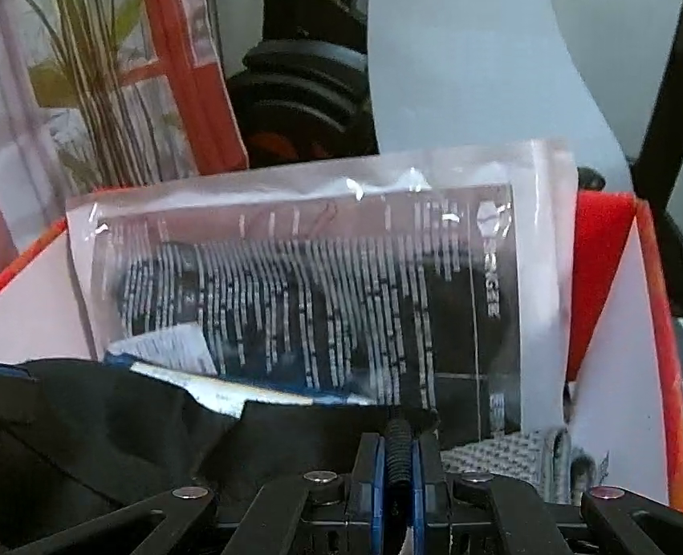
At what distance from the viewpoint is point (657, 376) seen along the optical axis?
164 millimetres

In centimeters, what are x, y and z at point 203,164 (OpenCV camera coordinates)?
(-19.5, -15.9, 82.1)

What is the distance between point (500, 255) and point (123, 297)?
0.648 feet

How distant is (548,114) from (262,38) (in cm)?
47.6

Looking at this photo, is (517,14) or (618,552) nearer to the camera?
(618,552)

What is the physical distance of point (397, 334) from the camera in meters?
0.254

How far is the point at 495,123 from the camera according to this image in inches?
30.78

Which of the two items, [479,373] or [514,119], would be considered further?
[514,119]

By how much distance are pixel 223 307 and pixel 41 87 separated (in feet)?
1.526

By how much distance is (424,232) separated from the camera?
239mm

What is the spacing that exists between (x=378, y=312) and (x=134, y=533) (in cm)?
18.6

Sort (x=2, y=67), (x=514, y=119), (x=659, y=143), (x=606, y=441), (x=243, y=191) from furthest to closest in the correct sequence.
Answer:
(x=514, y=119) → (x=659, y=143) → (x=2, y=67) → (x=243, y=191) → (x=606, y=441)

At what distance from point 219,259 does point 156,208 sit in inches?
1.79

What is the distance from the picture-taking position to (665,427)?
14.5 cm

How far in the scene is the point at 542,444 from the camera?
184 mm

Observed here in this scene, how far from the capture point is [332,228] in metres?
0.254

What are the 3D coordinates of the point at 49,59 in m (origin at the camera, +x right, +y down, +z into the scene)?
(-0.330, -0.244, 0.582)

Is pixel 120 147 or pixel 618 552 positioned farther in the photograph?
pixel 120 147

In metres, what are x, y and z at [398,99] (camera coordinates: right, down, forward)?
(0.074, -0.242, 0.784)

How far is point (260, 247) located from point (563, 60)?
0.750 meters

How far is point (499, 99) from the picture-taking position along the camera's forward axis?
0.792 meters

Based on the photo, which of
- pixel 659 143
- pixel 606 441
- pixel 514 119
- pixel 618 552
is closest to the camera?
pixel 618 552

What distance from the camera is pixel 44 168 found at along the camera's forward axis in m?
0.609
